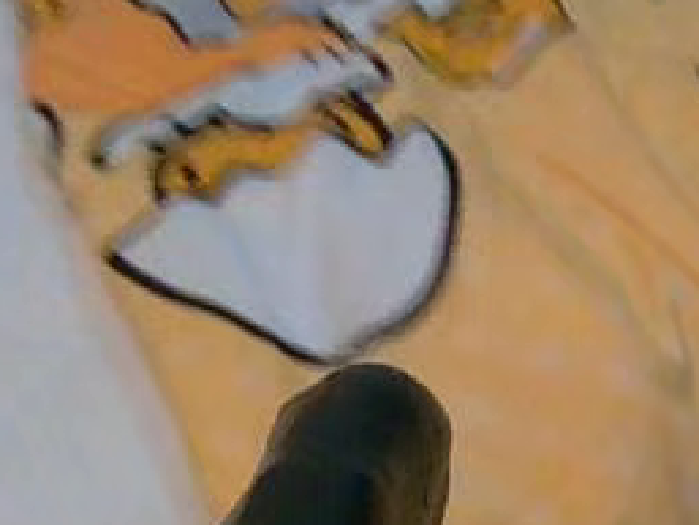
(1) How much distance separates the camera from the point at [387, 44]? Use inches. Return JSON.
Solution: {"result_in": 22.4}
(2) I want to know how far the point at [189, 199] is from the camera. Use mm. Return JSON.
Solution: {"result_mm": 453}
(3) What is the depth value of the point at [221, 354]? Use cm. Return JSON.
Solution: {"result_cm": 38.2}
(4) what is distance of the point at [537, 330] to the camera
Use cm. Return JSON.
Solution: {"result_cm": 36.8}
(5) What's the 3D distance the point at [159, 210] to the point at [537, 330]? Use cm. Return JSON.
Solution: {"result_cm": 16.5}
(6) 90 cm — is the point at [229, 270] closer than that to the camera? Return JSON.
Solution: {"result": true}
